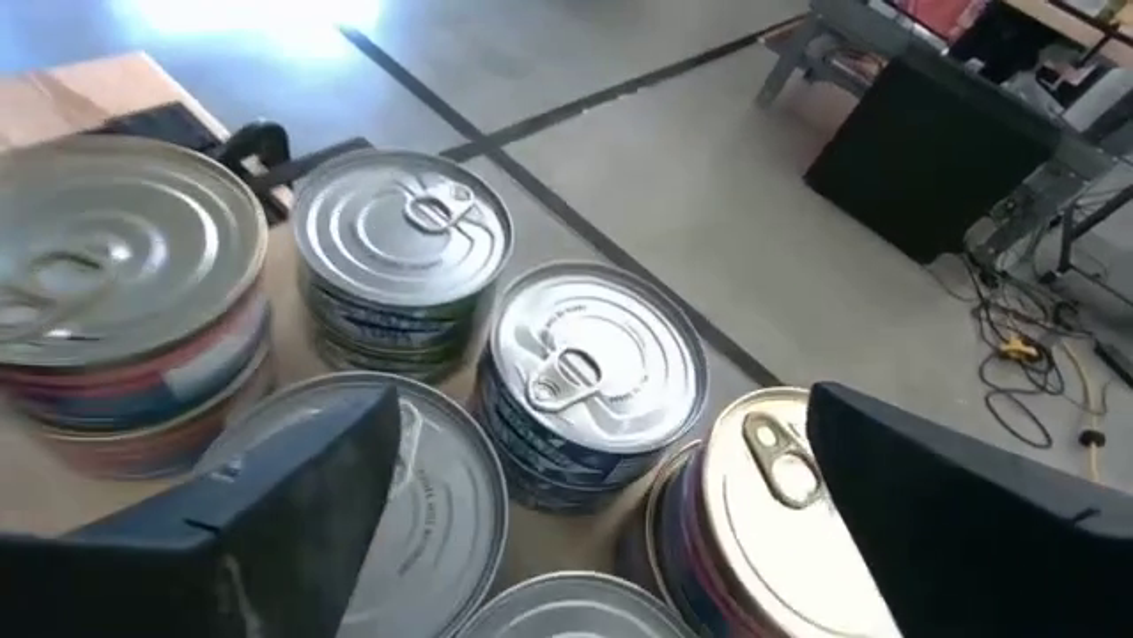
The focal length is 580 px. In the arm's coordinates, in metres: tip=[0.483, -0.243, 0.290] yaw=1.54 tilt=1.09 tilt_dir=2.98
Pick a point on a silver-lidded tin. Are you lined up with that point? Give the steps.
Silver-lidded tin: pixel (402, 222)
Where the gripper would land if lowered vertically: (532, 561)
Offset right in the picture ≈ -0.063 m
Offset up in the picture ≈ 0.128 m
Picture right, in the arm's axes = (cos(yaw), sin(yaw)) = (cos(1.54), sin(1.54)) = (0.031, 1.000)
Picture up, in the arm's axes = (-sin(yaw), cos(yaw)) = (-1.000, 0.031)
Move = offset right · picture right + offset up · picture up = -0.063 · (0.031, 1.000) + 0.128 · (-1.000, 0.031) = (-0.130, -0.059) m
New position = tip + move = (0.483, -0.243) + (-0.130, -0.059) = (0.353, -0.302) m
Distance to move = √((-0.130)² + (-0.059)²) = 0.143 m
Lined up (within 0.02 m)? 0.143 ≥ 0.02, so no
